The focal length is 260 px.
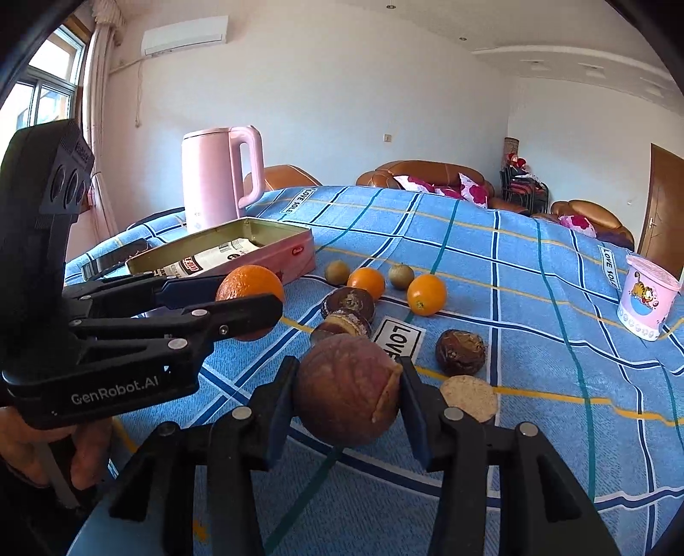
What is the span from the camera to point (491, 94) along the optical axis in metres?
2.702

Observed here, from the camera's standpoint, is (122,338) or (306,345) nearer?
(122,338)

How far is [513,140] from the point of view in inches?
122.44

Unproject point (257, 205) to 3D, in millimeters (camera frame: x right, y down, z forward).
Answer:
(-204, -209, 567)

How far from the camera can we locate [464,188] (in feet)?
8.625

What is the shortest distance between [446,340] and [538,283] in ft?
0.698

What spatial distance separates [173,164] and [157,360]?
2462 mm

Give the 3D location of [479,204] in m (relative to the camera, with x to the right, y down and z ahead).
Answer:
(1.524, -1.023, 2.569)

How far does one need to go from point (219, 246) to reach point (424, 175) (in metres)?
2.730

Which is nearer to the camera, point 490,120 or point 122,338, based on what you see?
point 122,338

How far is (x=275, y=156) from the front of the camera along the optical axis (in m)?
2.113

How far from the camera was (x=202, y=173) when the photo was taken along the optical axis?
0.415 metres

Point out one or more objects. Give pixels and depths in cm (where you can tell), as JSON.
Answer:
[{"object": "brown round fruit", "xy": [347, 390], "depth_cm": 8.8}, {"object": "phone", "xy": [116, 259]}]

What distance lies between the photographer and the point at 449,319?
8.58 inches

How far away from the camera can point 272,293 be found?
13.2 cm

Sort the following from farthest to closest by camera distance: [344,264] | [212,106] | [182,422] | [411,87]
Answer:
[411,87] → [212,106] → [344,264] → [182,422]

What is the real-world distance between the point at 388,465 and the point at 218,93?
103.18 inches

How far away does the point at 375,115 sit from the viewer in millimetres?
2303
